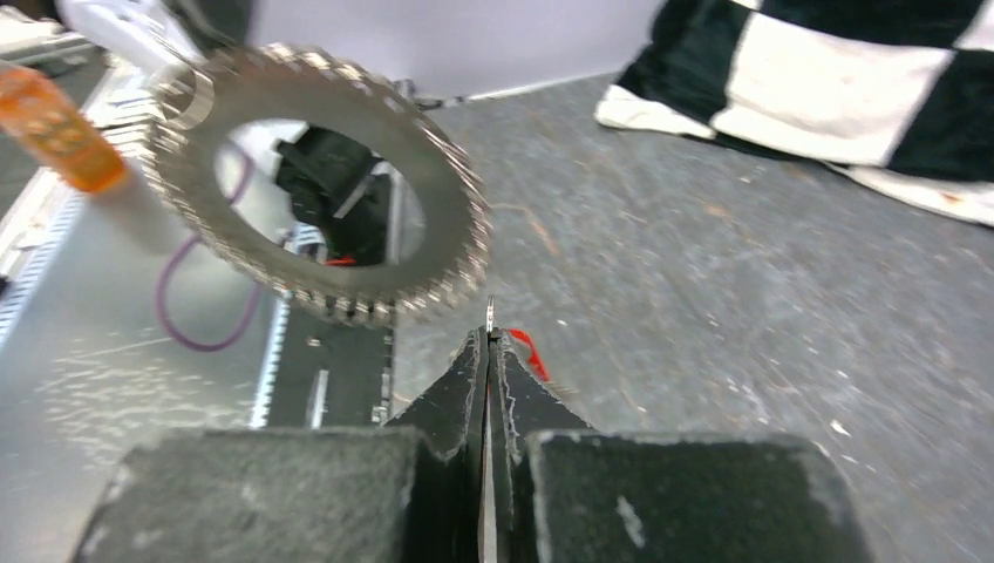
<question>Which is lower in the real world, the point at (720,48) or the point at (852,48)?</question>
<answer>the point at (720,48)</answer>
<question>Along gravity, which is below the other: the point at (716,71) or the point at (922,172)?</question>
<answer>the point at (922,172)</answer>
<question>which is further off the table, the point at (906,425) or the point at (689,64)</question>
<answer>the point at (689,64)</answer>
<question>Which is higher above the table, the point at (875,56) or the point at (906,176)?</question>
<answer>the point at (875,56)</answer>
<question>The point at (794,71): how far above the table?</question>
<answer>3.8 inches</answer>
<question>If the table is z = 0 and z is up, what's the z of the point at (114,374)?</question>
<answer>0.0 inches</answer>
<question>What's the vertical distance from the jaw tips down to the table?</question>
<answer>10.8 inches</answer>
